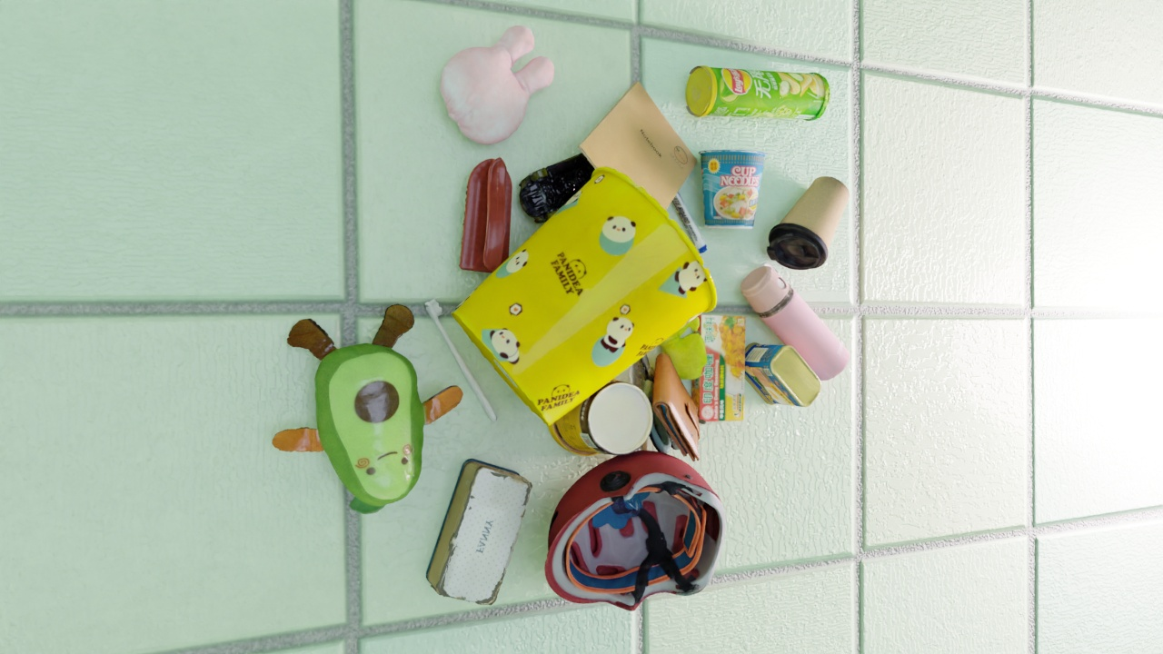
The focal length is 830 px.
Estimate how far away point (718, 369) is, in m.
1.212
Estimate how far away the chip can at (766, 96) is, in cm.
122.7
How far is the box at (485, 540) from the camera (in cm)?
106.3
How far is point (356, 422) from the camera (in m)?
0.947
